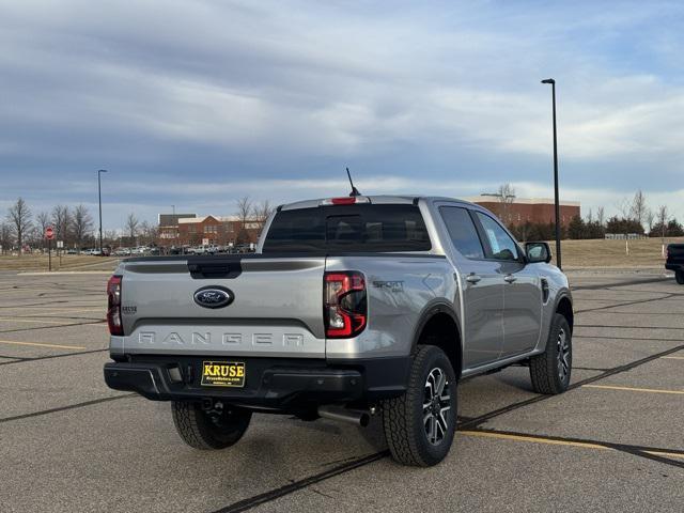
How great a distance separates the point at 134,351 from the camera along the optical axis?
4949 mm

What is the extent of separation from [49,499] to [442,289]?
112 inches

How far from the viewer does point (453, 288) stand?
5406 millimetres

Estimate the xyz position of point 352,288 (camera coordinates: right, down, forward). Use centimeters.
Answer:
(6, 18, 435)

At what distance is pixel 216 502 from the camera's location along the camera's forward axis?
4395 millimetres

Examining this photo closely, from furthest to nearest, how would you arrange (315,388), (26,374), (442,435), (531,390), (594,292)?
(594,292) → (26,374) → (531,390) → (442,435) → (315,388)

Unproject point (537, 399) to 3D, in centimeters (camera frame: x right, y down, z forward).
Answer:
(187, 137, 719)

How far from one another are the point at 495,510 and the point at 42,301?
20192mm

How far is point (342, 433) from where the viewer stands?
6.01 m

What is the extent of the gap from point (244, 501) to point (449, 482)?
4.20 ft

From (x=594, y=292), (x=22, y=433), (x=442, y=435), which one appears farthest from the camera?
(x=594, y=292)

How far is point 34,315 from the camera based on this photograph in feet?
56.3

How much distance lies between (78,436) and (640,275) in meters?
30.1

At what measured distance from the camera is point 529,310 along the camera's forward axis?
22.4 feet

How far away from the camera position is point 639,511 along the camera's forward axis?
13.5ft

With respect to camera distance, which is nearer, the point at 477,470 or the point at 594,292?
the point at 477,470

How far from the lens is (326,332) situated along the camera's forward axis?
4.36m

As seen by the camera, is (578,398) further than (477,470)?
Yes

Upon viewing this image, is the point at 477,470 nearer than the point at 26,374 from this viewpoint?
Yes

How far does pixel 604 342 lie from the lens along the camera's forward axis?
36.7ft

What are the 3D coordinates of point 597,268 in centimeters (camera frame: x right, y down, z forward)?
(1297, 62, 3794)

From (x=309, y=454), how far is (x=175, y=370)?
124 cm

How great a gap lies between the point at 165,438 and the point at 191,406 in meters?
0.74
